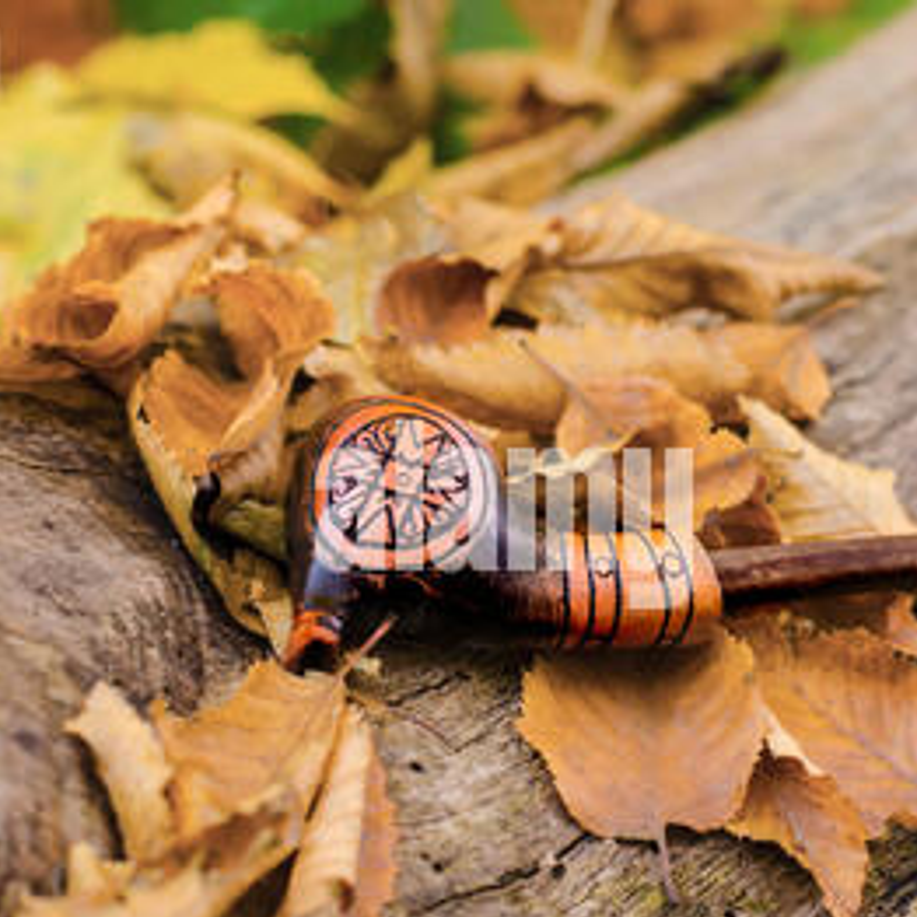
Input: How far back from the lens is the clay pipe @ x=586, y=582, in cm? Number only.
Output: 28.1
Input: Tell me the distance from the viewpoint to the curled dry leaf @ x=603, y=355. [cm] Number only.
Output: 32.1
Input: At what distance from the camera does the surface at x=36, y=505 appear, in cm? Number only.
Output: 28.6
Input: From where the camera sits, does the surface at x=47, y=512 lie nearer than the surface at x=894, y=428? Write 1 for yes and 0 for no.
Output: 1
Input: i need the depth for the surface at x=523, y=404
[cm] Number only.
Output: 32.0
